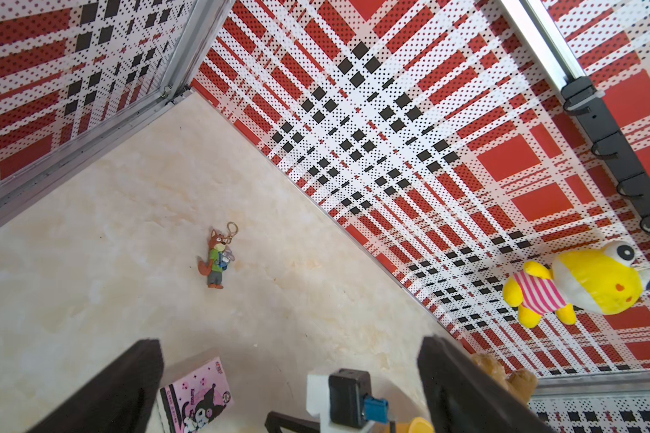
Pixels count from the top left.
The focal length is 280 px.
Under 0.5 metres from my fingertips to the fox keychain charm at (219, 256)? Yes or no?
Yes.

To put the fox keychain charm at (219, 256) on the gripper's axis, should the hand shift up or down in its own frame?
Down.

